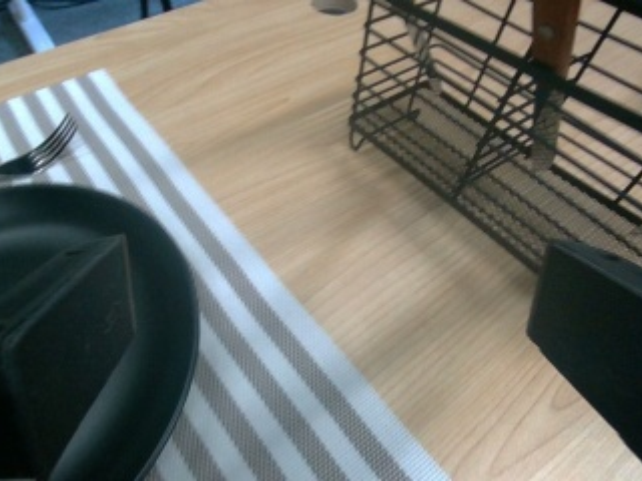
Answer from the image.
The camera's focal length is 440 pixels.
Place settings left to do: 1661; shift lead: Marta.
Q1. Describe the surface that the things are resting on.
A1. A light wood-grain tabletop.

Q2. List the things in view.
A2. Fork, dark plate, striped placemat, black wire basket.

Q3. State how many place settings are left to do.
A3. There are 1661 place settings left to do.

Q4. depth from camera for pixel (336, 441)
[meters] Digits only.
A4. 0.209

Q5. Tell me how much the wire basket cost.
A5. I can't tell the basket's price from the photo.

